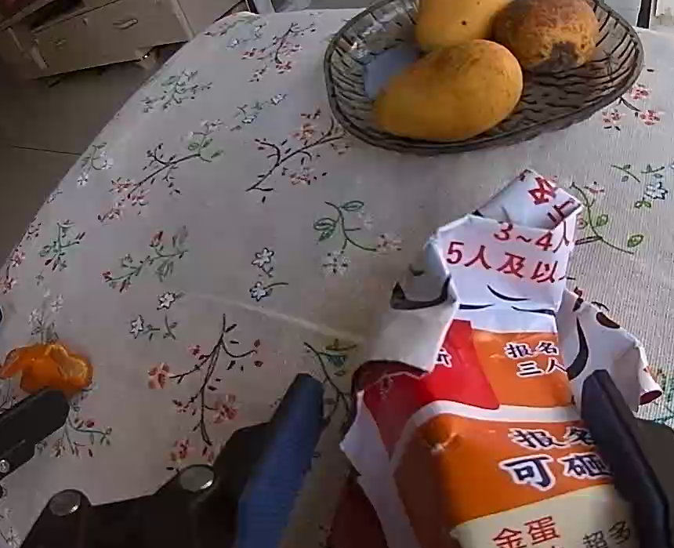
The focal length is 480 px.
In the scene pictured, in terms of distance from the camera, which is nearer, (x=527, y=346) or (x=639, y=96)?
(x=527, y=346)

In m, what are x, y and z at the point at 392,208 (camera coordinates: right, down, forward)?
(0.020, -0.025, 0.179)

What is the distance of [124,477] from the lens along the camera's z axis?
155mm

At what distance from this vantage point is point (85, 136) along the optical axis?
1.34 m

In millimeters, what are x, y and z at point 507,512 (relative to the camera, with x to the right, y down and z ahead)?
(26, 40, 69)

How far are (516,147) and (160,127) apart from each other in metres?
0.21

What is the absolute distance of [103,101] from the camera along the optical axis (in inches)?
56.81

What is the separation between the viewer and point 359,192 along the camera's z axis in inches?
7.45

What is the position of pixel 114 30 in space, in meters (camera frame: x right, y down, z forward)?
(-0.778, -0.764, 1.326)

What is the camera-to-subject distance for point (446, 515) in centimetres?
7.3

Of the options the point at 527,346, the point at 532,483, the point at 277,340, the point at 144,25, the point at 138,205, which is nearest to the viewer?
the point at 532,483

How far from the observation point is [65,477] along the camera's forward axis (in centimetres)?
16.3

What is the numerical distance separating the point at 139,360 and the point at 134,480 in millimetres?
48

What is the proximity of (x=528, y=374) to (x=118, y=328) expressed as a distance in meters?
0.17

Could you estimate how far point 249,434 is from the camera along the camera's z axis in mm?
92

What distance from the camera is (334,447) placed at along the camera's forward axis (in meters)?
0.14

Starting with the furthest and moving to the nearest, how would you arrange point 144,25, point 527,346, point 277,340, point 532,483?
point 144,25 > point 277,340 > point 527,346 > point 532,483

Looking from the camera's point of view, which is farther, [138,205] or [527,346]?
[138,205]

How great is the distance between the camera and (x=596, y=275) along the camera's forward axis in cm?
13.6

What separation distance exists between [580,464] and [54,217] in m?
0.30

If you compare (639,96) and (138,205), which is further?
(138,205)

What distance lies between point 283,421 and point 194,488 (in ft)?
0.08

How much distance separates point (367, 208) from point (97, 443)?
0.469 feet
